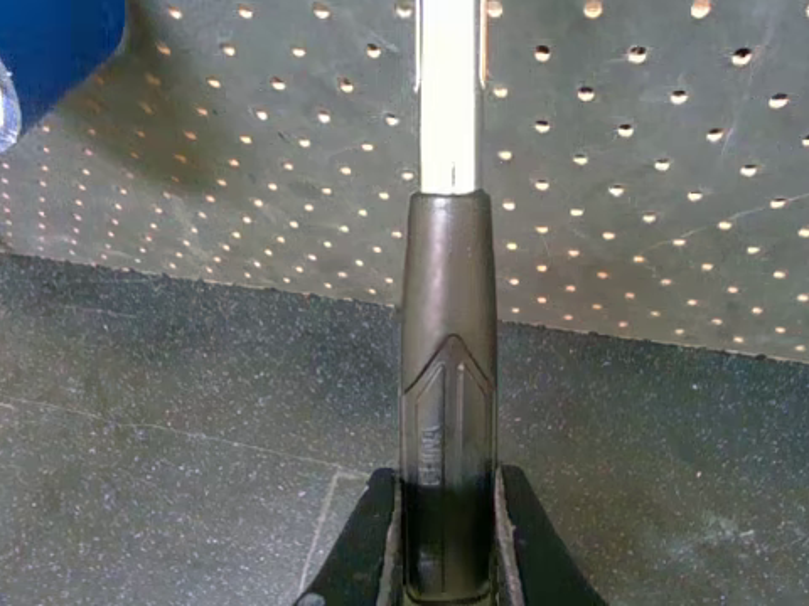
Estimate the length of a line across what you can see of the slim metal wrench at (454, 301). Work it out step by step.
True span ≈ 1.4 cm
Opposite edges: (404, 301), (495, 302)
Span in pixels = √((495 - 404)² + (302 - 301)²) = 91 px
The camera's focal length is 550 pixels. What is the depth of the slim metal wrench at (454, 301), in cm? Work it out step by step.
Distance from the camera = focal length · true span / span in pixels = 550 · 1.4 / 91 = 8.5 cm
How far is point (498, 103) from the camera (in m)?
0.172
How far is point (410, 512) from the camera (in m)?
0.090
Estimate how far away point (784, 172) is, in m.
0.167
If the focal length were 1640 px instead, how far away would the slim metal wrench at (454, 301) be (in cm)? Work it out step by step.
Distance from the camera = focal length · true span / span in pixels = 1640 · 1.4 / 91 = 25.2 cm
